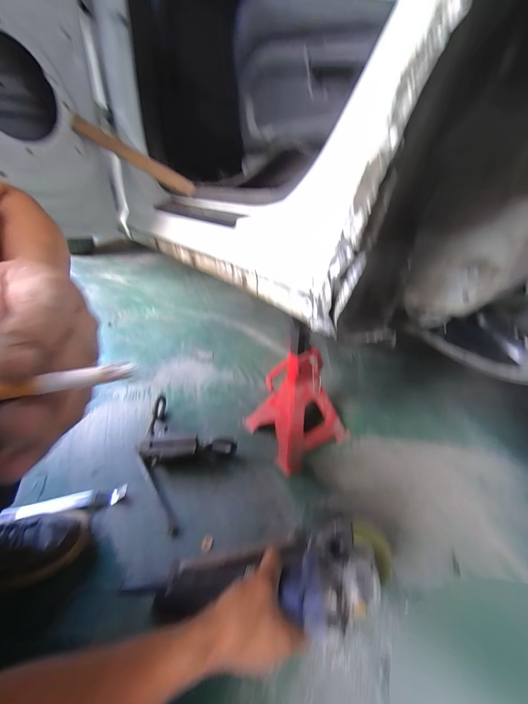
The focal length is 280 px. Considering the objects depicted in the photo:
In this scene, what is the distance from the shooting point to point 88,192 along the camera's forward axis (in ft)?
2.327

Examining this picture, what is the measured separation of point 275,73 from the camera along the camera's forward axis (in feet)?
1.852

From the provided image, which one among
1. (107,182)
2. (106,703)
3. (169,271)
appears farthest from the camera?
(169,271)

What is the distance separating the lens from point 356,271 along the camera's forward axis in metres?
0.257

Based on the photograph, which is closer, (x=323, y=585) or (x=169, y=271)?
(x=323, y=585)

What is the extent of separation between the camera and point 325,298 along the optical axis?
29.1 centimetres

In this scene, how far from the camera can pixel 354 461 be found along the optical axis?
0.642 meters

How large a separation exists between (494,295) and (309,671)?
56.3cm

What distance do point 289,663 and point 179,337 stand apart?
94.5cm

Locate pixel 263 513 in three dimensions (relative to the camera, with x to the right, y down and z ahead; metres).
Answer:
(-0.002, 0.312, 0.545)

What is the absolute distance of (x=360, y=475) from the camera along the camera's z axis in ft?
2.014

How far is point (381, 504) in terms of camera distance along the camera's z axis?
555 mm

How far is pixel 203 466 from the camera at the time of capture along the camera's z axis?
62.5cm

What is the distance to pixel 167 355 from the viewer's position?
3.288 ft

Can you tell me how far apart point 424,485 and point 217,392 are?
559mm

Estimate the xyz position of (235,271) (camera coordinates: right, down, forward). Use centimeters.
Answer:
(-5.3, -14.8, 51.5)

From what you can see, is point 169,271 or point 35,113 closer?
point 35,113

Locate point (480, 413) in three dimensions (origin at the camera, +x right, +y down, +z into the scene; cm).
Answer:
(57.7, 16.3, 75.0)

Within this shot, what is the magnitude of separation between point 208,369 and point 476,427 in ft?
2.494

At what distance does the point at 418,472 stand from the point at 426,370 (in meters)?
0.366

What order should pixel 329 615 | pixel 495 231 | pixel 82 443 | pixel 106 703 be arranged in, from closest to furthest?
pixel 106 703 → pixel 329 615 → pixel 495 231 → pixel 82 443

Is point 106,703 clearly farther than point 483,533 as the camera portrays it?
No

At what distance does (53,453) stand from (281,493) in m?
0.534
